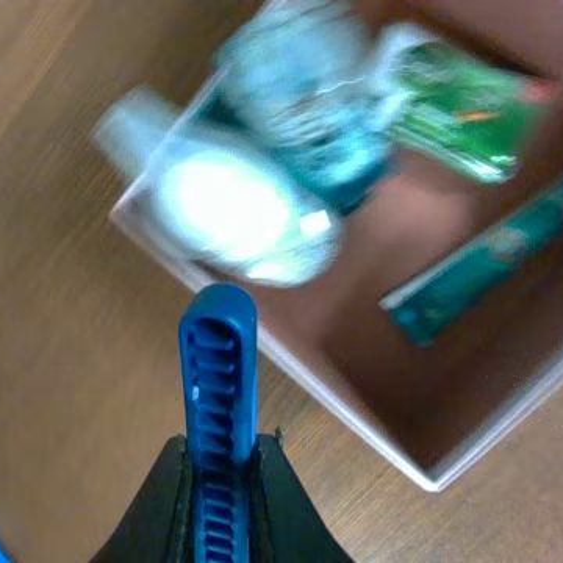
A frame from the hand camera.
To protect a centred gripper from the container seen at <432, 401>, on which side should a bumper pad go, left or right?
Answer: right
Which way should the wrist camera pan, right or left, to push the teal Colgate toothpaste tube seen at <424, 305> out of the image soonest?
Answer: left
